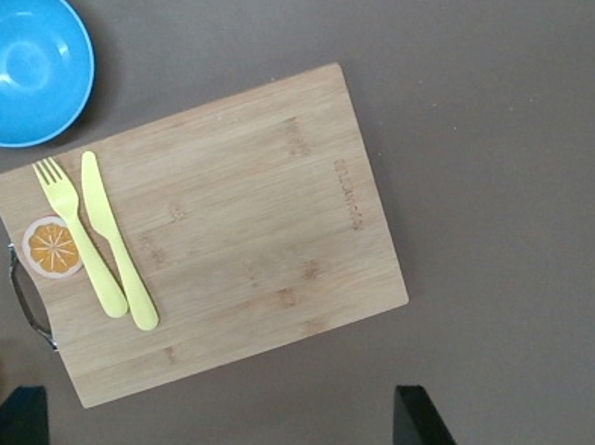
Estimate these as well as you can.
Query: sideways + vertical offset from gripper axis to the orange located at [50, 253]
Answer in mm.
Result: Left by 178 millimetres; down by 38 millimetres
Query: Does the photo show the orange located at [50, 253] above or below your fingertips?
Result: Above
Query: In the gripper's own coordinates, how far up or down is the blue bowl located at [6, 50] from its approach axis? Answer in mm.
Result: Up by 140 millimetres
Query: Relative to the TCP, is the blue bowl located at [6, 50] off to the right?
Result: No
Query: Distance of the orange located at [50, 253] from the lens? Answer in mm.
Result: About 527 millimetres
